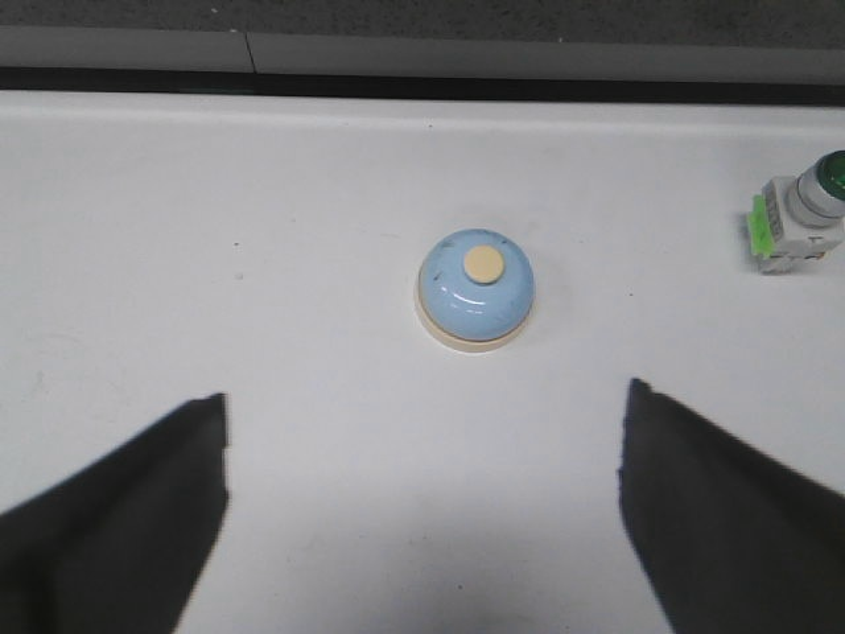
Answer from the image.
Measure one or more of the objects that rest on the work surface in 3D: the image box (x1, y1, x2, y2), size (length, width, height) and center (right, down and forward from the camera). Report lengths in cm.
- blue round button: [419, 229, 535, 342]; [5.5, 5.2, 4.0]; [2.7, -1.4, 32.8] cm

